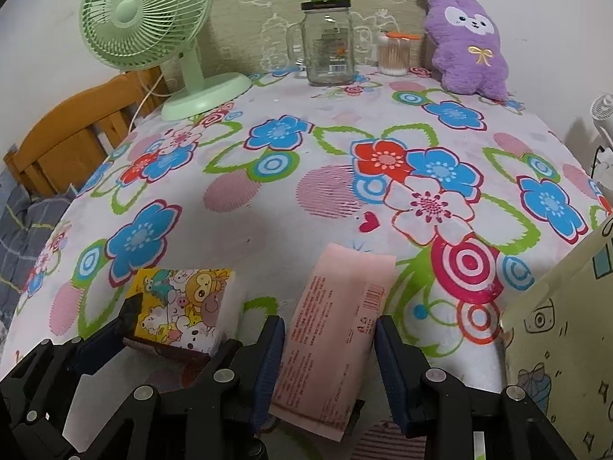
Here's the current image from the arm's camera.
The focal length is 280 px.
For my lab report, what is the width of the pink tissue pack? roughly 3.8 cm
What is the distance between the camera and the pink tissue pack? roughly 11.6 cm
